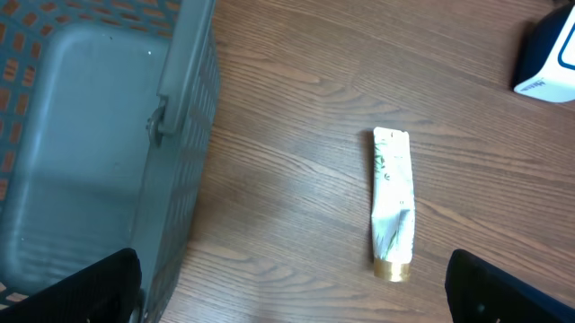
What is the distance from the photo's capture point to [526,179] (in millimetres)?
456

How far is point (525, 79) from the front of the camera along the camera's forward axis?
1.414ft

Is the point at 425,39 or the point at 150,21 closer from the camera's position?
the point at 150,21

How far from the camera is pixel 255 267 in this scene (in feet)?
1.394

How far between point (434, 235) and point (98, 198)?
491 millimetres

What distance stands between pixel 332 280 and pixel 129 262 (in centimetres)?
38.8

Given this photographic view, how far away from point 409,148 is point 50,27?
1.677ft

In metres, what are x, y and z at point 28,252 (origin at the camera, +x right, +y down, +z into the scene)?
(-0.353, 0.122, 0.391)

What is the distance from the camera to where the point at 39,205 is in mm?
393

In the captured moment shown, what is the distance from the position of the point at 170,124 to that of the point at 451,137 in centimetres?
43.6

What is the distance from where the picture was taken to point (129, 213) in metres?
0.402

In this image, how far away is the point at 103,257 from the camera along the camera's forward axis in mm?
398

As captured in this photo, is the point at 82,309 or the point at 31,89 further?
the point at 31,89

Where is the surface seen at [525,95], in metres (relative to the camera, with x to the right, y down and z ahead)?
(0.377, -0.107, 0.460)

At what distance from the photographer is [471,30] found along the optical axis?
0.458 meters

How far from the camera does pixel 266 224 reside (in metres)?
0.427

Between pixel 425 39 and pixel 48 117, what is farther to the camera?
pixel 425 39

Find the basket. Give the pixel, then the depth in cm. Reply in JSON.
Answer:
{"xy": [184, 90], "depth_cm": 14.7}
